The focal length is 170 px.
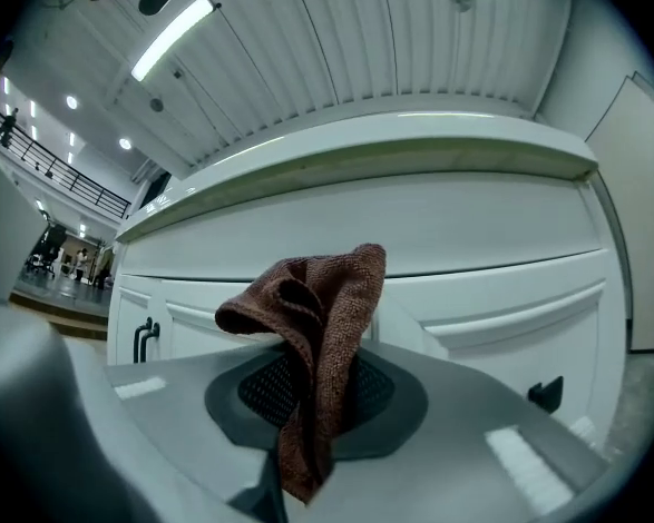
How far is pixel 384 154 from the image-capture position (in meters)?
0.121

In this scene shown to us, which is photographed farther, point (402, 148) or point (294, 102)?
point (294, 102)

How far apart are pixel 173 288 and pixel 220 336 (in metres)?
0.112

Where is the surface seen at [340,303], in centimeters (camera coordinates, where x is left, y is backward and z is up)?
(-0.6, -8.0, -2.0)

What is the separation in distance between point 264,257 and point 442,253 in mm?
150

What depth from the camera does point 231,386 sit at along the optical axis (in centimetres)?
4.6

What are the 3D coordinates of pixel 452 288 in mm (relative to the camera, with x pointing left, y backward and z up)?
(-86, -99, -19)

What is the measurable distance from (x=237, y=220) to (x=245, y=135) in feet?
9.006

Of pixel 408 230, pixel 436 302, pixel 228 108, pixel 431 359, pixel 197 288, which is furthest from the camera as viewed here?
pixel 228 108

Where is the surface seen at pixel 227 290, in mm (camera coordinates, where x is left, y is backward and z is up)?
(98, -152, -30)

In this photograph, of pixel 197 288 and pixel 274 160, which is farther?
pixel 197 288

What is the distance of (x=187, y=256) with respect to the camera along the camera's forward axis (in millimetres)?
187

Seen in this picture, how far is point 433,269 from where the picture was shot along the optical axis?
110 millimetres

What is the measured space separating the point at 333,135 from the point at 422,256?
127mm

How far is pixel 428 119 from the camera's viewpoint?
108 mm

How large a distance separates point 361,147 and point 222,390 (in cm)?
16.7

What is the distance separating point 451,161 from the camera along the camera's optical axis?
11.5 centimetres

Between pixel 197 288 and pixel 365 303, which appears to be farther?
pixel 197 288

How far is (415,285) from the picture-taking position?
0.108 metres

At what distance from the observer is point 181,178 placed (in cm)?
231.3

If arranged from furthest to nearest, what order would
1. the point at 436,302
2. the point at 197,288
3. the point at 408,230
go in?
1. the point at 197,288
2. the point at 408,230
3. the point at 436,302

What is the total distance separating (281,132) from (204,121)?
1.205 metres

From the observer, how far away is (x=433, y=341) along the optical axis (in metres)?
0.095
